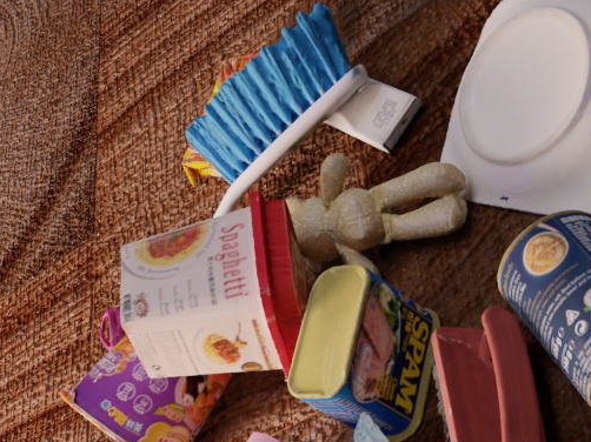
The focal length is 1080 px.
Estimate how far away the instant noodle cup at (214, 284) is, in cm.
78.1
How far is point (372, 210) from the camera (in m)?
0.776
